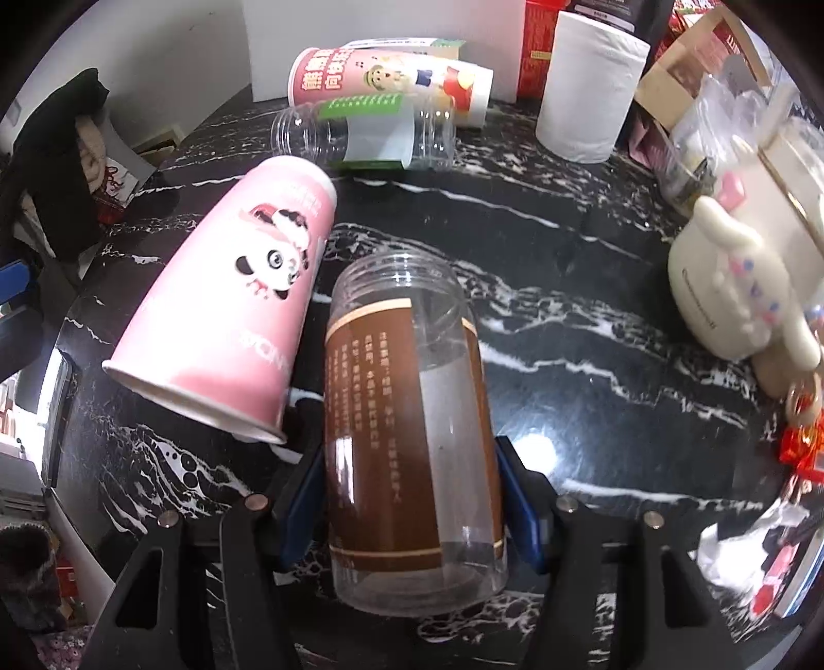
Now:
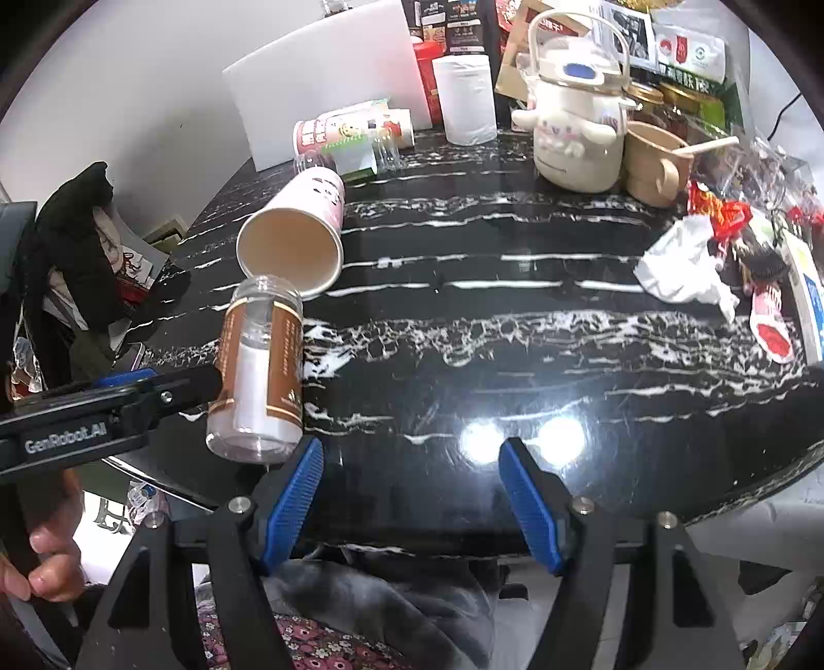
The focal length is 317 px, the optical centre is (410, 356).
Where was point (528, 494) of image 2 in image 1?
on the gripper
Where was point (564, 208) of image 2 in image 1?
[679, 379]
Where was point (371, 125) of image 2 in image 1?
[422, 79]
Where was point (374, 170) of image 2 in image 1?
[404, 164]
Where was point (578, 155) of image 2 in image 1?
[755, 342]
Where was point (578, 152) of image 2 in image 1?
[757, 339]
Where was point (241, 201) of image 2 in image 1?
[216, 149]
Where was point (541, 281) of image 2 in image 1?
hidden
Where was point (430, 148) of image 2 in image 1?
[507, 143]
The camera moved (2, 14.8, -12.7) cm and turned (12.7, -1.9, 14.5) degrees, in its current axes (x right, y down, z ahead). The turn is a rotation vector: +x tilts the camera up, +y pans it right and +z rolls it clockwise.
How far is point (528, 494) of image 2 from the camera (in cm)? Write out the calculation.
In image 1: it moves with the camera, so can't triangulate
Depth ≈ 8.5 cm
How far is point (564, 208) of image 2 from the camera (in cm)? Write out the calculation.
In image 1: (679, 379)
Lens distortion: too large to triangulate
Depth ≈ 26.1 cm
